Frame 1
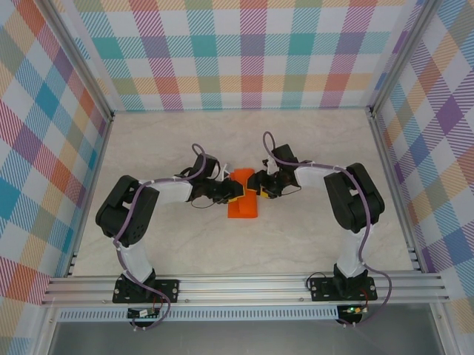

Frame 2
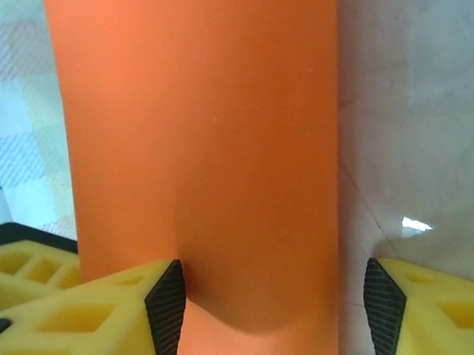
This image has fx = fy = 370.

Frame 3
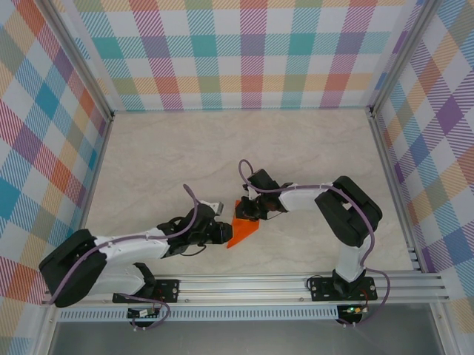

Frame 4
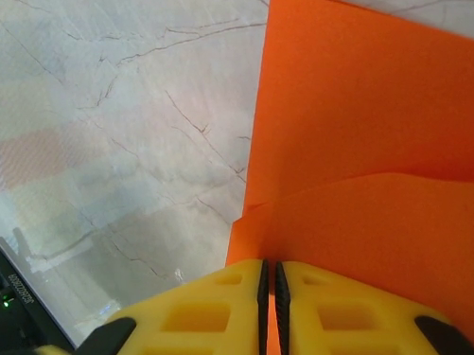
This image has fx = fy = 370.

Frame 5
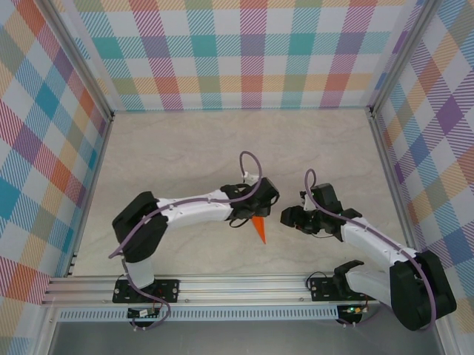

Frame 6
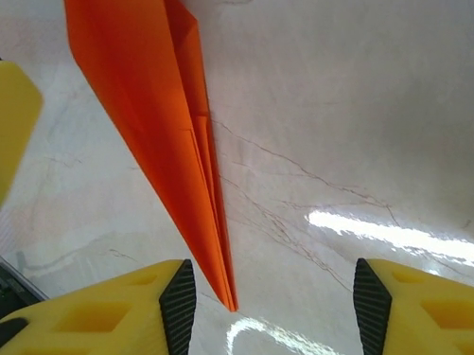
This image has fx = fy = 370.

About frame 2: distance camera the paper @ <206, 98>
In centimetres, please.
8.5
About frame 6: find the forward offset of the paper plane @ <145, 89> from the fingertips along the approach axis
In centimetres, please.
10.3
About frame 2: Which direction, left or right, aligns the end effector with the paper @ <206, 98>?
left
